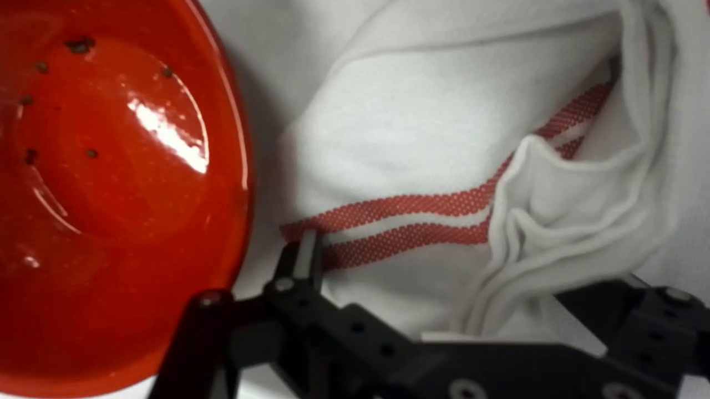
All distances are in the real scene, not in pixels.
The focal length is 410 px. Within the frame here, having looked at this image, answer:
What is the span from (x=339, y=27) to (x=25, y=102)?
0.143 meters

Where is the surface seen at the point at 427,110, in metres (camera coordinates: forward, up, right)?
(0.132, 0.029, 0.023)

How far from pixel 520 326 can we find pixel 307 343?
8.0 centimetres

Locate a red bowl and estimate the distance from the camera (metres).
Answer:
(122, 183), 0.185 metres

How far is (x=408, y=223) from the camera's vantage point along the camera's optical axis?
0.474 feet

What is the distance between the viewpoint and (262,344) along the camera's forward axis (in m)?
0.104

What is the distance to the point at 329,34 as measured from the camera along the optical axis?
160 mm

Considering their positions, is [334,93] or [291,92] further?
[291,92]

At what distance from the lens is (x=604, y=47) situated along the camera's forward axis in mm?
123

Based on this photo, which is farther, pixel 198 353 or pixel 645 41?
pixel 645 41

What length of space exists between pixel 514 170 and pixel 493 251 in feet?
0.090

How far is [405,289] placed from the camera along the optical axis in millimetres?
150

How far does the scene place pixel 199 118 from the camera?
174 millimetres

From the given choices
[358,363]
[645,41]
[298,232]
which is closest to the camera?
[358,363]

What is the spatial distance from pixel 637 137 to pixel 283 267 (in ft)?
0.374

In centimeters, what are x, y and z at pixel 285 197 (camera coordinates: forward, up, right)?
(15.8, 0.1, -2.7)

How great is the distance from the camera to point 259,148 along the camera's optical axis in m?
0.173

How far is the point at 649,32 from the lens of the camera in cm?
11.8

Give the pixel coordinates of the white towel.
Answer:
(432, 127)
